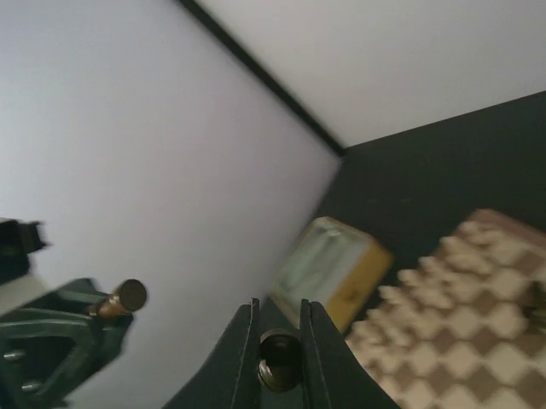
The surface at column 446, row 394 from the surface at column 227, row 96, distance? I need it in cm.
~72.9 centimeters
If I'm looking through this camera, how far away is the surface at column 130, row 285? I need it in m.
~0.177 meters
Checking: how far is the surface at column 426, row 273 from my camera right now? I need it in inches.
~17.5 inches
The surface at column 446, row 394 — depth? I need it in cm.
~33.5 centimeters
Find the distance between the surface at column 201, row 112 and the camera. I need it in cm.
~79.1 centimeters
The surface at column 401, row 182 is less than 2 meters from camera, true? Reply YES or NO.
YES
